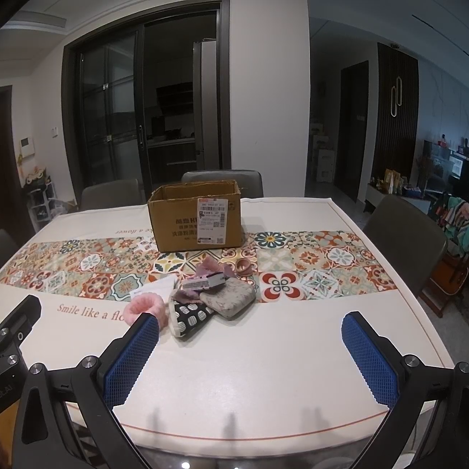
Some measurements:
A case fits the grey pouch snugly. Would there be room to spare if the brown cardboard box at (173, 206) were put in it instead?
no

Which would be more likely to stick out past the edges of a small coaster if placed on it, the grey pouch or the brown cardboard box at (173, 206)?
the brown cardboard box

